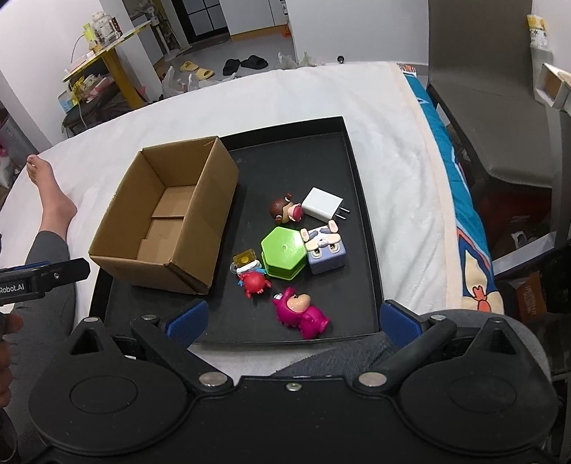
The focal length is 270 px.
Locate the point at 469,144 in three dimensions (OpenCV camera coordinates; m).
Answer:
(0.357, -0.174, 0.420)

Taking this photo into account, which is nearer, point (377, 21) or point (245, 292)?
point (245, 292)

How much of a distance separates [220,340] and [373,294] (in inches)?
7.55

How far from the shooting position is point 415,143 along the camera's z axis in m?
0.401

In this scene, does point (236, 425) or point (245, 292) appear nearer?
point (236, 425)

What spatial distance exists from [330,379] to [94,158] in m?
0.909

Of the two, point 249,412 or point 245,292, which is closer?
point 249,412

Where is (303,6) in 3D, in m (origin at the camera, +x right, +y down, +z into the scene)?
(0.086, -1.237, 1.105)

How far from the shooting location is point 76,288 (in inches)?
16.17

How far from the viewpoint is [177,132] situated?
23.64 inches

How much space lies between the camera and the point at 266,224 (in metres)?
0.379

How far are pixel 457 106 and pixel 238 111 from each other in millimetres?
521

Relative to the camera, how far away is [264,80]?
0.642 metres

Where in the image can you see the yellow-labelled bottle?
(536, 31)

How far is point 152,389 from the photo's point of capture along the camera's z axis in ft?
0.160

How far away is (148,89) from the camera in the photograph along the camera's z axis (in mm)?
1620

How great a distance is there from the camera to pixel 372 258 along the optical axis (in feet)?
1.010

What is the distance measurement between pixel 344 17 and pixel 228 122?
1194mm
